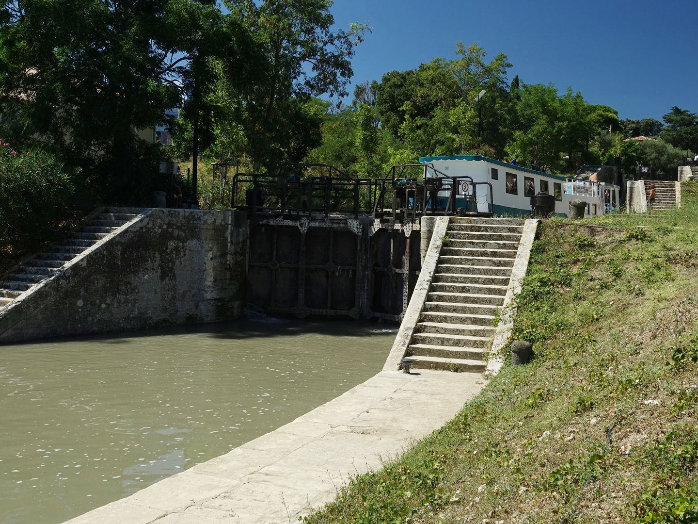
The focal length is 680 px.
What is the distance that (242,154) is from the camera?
2790cm

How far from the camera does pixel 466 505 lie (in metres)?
4.68

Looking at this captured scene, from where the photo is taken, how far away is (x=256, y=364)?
12831mm

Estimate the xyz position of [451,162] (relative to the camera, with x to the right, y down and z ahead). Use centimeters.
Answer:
(341, -333, 2281)

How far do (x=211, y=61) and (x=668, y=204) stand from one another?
27.6 m

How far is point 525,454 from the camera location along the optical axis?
538cm

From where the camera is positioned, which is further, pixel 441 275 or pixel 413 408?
pixel 441 275

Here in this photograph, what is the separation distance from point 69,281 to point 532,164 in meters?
34.2

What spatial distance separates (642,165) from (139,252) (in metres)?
49.7

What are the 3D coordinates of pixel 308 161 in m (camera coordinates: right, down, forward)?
(-2.31, -5.67, 38.39)

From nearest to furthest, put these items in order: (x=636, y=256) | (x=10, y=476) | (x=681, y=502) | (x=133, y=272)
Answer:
(x=681, y=502), (x=10, y=476), (x=636, y=256), (x=133, y=272)

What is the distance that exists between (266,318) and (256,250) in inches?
82.0

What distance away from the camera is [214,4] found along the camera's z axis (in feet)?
71.6

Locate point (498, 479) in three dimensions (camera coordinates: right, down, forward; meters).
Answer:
(1.09, 1.59, 5.00)

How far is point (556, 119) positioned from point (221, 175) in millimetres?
24433

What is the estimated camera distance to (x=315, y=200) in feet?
86.2

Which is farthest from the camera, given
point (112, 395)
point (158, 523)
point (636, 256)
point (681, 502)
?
point (636, 256)

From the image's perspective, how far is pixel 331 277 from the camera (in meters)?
19.4

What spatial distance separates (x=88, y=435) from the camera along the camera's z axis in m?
8.18

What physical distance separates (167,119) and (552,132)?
1119 inches

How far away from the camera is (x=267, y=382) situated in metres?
11.3

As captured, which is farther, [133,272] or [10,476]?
[133,272]

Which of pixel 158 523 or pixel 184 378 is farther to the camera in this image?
pixel 184 378
